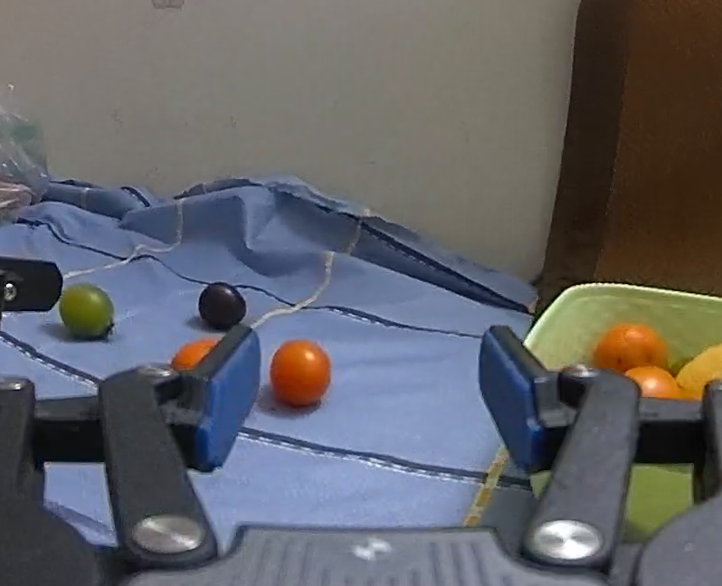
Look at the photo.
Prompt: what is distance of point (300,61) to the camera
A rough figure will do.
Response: about 53 centimeters

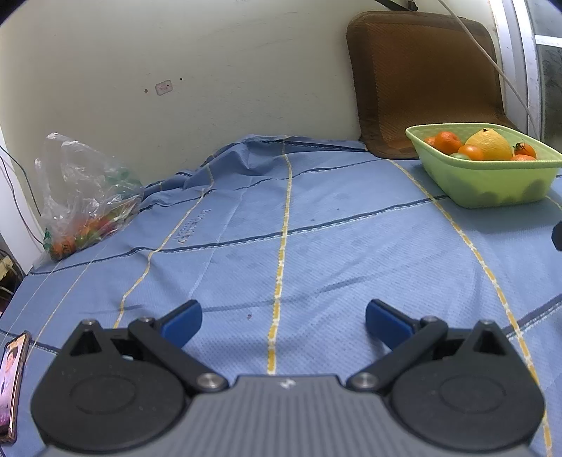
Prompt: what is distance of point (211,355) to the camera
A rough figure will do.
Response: about 16 centimeters

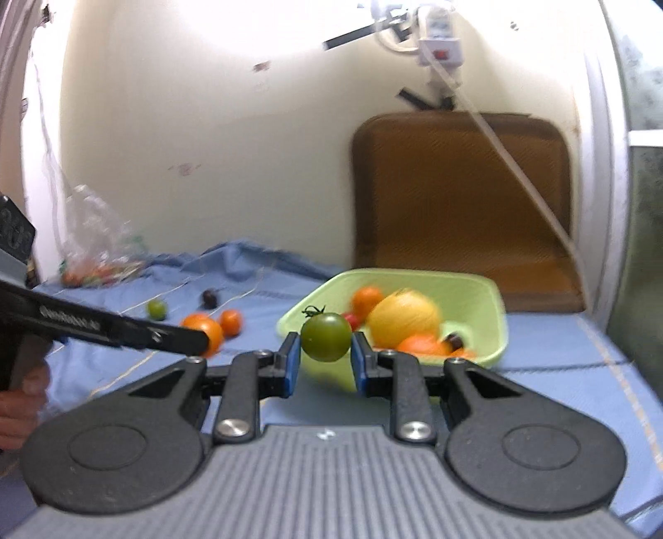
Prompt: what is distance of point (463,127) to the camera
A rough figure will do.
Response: about 40 centimeters

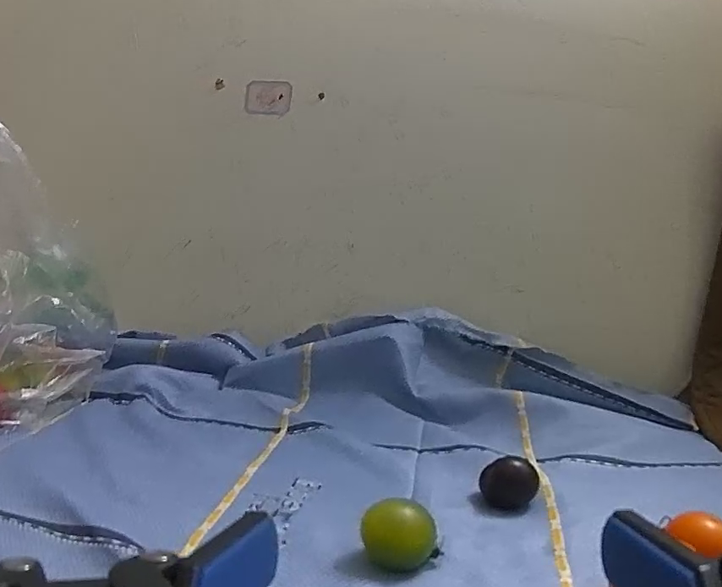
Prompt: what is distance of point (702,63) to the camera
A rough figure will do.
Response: about 42 centimeters

